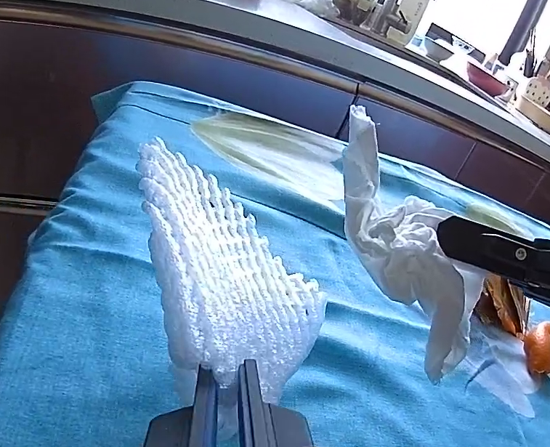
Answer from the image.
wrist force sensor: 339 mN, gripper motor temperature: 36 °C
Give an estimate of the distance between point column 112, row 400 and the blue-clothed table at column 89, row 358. 2 cm.
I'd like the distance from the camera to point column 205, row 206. 17 cm.
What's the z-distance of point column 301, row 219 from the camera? 34 cm.
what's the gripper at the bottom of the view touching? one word foam
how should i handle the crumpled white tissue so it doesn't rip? pinch it gently and lift it slowly without tugging.
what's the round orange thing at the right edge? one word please fruit
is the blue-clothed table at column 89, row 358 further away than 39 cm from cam No.
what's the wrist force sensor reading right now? the wrist force sensor reads 339 mN.
